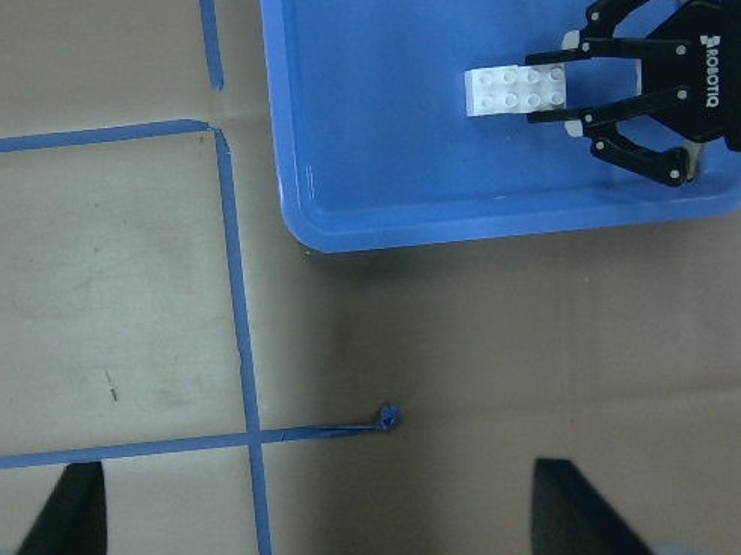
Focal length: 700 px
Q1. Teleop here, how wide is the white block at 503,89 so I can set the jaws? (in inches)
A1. around 1.3in

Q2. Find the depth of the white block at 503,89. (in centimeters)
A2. around 48.5cm

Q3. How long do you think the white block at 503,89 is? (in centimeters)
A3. around 6.7cm

